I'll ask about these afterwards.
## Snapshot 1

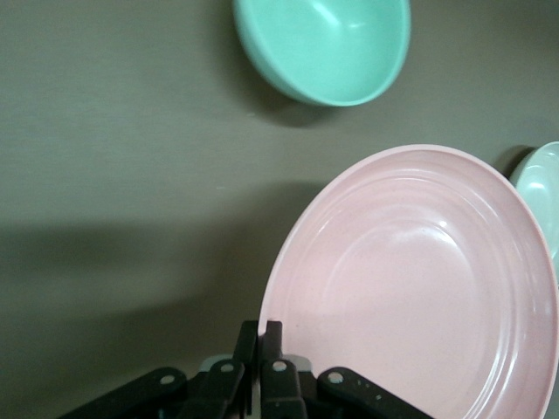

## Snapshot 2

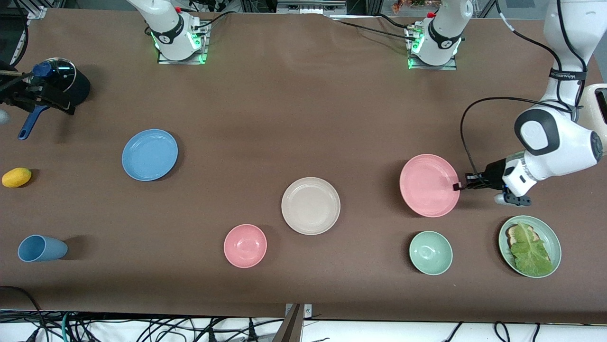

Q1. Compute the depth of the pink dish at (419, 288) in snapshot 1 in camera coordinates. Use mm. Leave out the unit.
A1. 188

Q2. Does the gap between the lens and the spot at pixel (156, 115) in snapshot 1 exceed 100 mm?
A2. Yes.

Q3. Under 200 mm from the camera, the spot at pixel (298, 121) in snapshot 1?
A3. No.

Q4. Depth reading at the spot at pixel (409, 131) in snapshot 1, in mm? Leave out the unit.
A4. 339

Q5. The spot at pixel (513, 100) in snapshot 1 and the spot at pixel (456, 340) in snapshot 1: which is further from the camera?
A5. spot at pixel (513, 100) in snapshot 1

